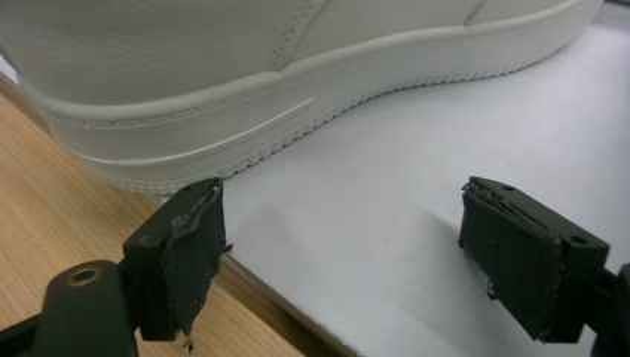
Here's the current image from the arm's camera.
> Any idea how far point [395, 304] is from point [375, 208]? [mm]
33 millimetres
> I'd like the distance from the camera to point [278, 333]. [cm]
10.6 centimetres
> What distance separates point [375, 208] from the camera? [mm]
114 millimetres
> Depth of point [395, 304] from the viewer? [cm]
9.4 centimetres
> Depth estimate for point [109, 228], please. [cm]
13.1 centimetres
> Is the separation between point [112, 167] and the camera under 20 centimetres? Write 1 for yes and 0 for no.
1
